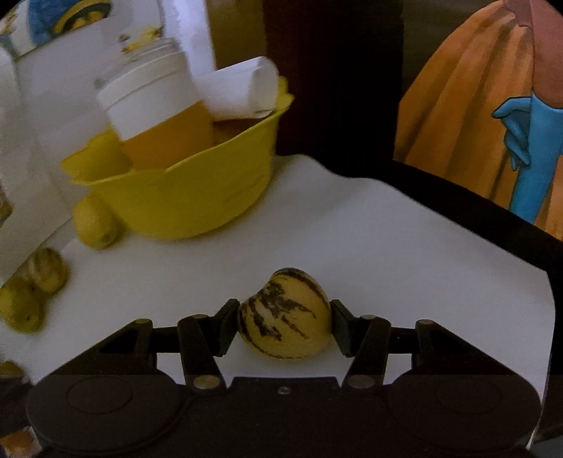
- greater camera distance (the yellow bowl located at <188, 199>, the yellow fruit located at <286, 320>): yellow bowl
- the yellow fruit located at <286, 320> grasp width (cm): 4.4
